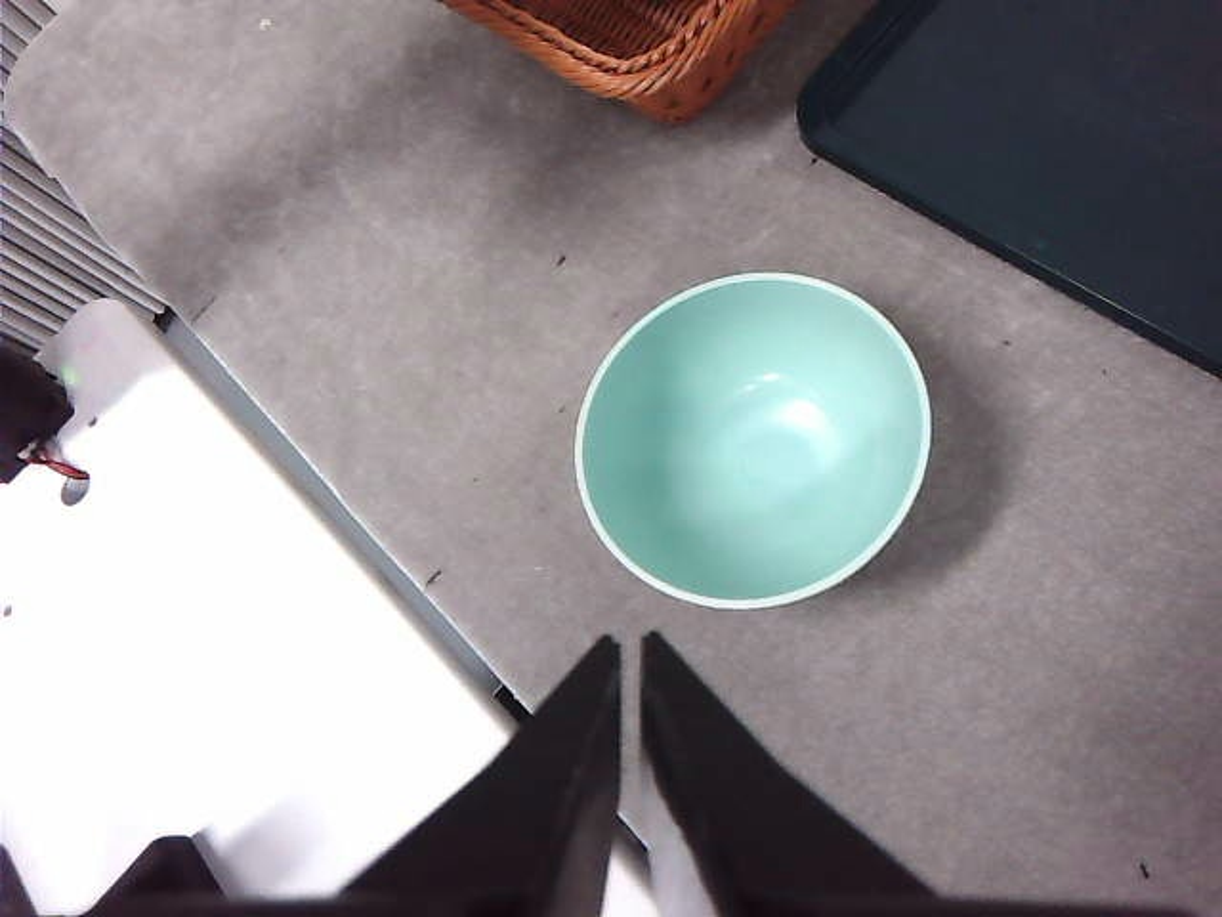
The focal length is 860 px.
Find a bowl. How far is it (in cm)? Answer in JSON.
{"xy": [753, 449], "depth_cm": 34.5}
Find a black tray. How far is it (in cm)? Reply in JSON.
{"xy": [1051, 128], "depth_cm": 34.5}
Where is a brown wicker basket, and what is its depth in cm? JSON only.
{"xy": [663, 56], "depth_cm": 34.5}
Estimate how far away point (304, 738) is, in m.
0.36
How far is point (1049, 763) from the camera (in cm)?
27.6
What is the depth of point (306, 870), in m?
0.34
